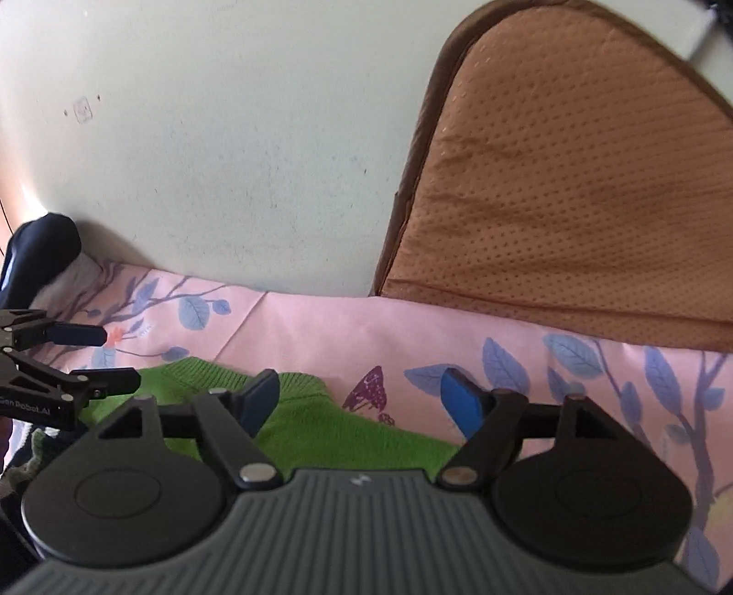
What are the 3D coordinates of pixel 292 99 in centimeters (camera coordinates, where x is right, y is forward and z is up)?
(-3.6, 15.5, 10.3)

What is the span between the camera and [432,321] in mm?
218

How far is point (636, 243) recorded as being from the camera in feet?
0.415

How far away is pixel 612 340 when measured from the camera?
178 mm

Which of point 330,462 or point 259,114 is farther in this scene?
point 259,114

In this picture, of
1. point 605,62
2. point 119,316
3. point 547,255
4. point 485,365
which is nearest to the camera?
point 605,62

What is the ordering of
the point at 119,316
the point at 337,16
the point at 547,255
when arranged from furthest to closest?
the point at 119,316 > the point at 547,255 > the point at 337,16

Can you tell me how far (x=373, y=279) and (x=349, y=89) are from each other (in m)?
0.125

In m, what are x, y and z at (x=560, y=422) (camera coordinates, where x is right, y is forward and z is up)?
(0.050, 0.071, -0.032)

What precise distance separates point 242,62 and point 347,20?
0.063m

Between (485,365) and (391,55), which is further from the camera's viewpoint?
(485,365)

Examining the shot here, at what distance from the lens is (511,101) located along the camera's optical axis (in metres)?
0.115

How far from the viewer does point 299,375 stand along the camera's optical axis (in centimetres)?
20.4

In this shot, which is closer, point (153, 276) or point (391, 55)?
point (391, 55)

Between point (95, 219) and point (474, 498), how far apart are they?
0.429 m

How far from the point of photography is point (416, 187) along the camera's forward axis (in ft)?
0.561

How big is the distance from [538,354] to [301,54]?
0.705 feet

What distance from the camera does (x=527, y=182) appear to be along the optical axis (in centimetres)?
13.4

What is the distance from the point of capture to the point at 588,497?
43mm

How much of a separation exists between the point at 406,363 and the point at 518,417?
5.05 inches

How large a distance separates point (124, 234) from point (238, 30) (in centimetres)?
26.2

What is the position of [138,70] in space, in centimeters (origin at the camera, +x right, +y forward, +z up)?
(-15.3, 15.7, 15.5)

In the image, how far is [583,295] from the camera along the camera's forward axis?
158 millimetres
